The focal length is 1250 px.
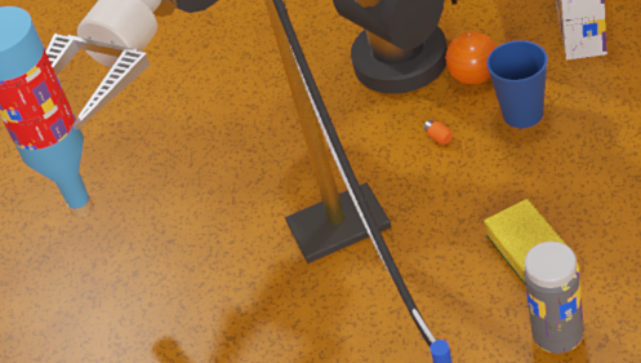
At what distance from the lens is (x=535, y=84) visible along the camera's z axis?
1668 millimetres

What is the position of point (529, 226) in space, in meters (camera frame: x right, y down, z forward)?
(0.263, 0.057, 1.573)

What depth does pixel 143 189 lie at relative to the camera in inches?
70.89

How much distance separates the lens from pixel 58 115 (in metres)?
1.424

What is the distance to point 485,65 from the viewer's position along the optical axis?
1767 mm

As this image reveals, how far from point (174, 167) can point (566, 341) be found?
0.650 meters

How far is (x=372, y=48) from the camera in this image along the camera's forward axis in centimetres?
183.0

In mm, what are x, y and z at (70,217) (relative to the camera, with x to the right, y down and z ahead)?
(-355, 51, 1791)

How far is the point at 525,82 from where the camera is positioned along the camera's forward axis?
165.6 centimetres

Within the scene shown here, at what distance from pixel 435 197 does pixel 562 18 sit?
32.4 centimetres

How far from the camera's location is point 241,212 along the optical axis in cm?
173.2

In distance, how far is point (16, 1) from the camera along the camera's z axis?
7.132 ft
